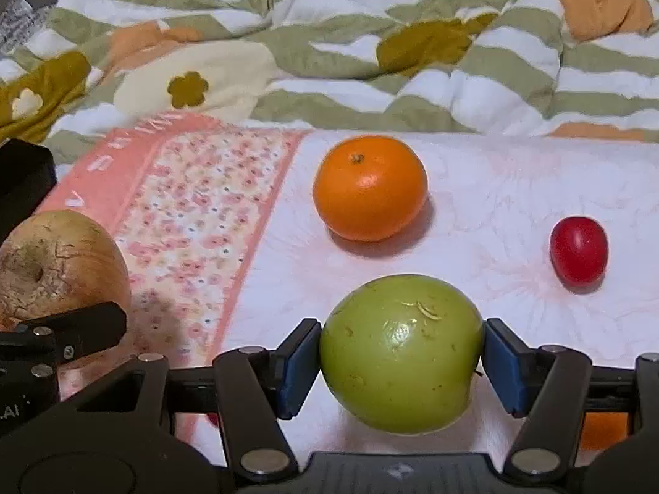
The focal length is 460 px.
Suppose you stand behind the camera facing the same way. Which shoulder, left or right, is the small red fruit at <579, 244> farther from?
left
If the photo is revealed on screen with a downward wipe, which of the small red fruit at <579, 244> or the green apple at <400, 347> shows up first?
the small red fruit
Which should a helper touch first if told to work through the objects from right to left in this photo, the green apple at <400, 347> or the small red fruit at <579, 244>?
the small red fruit
